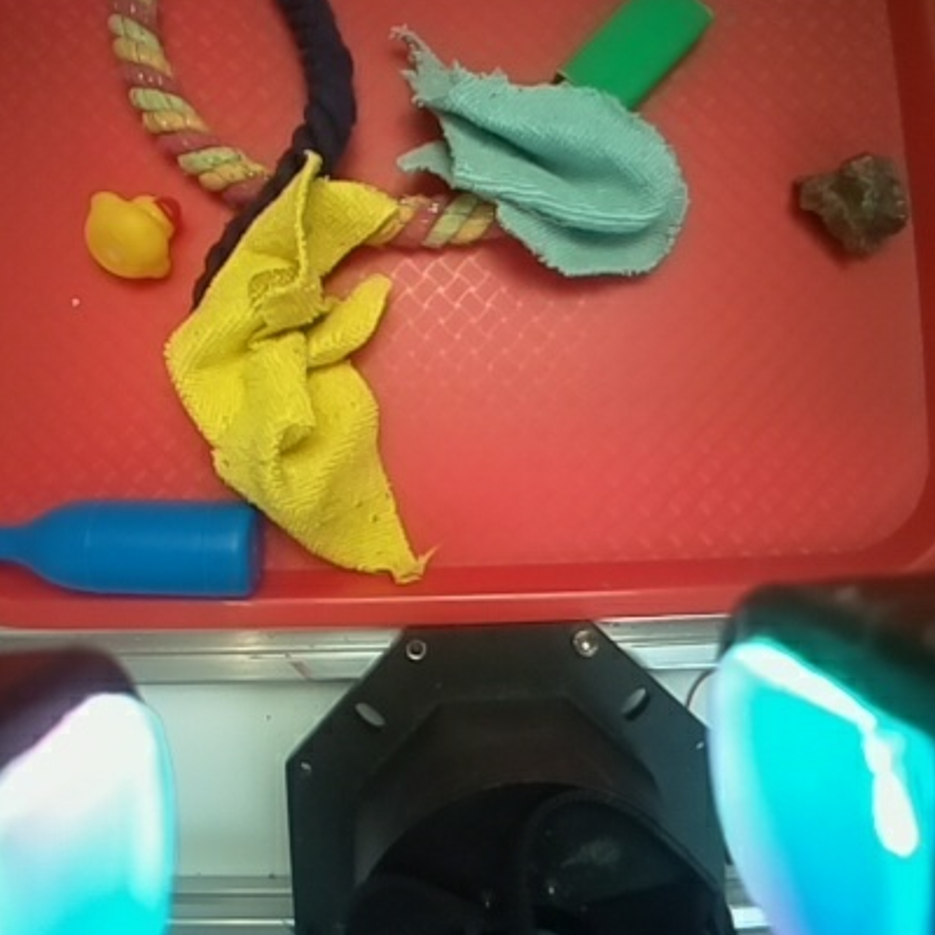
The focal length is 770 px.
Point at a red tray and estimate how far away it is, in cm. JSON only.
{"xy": [716, 489], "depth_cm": 28.5}
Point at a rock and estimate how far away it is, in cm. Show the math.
Position in the image: (859, 202)
Opposite edges: (817, 224), (905, 188)
Size in pixels = sqrt((905 - 817)**2 + (224 - 188)**2) = 95 px
Physical size ~ 3.5 cm
Distance = focal length * physical size / size in pixels = 770 * 3.5 / 95 = 28.4 cm
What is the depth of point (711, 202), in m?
0.290
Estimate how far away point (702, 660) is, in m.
0.280
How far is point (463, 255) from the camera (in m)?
0.285
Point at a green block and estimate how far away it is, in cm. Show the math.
Position in the image: (639, 36)
Opposite edges: (611, 19), (669, 74)
Size in pixels = sqrt((669 - 611)**2 + (74 - 19)**2) = 80 px
Physical size ~ 3.0 cm
Distance = focal length * physical size / size in pixels = 770 * 3.0 / 80 = 28.9 cm
